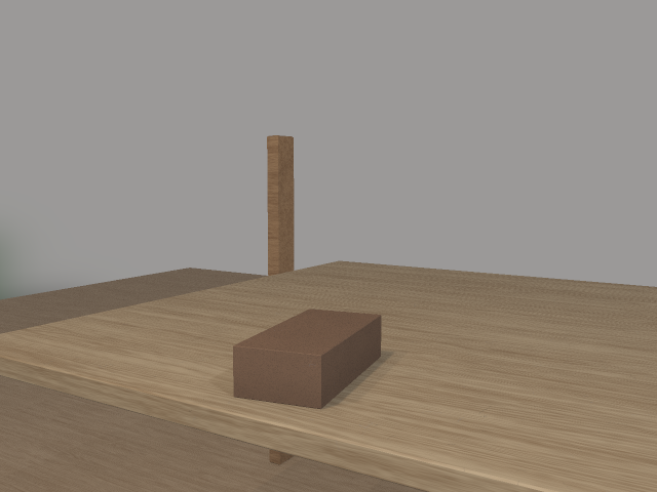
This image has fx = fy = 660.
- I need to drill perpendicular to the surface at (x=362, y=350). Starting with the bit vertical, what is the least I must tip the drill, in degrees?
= 90
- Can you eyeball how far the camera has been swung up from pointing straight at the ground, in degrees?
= 84
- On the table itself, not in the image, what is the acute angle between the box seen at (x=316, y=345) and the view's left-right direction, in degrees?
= 69
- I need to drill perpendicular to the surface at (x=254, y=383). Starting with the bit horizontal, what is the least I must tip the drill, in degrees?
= 0
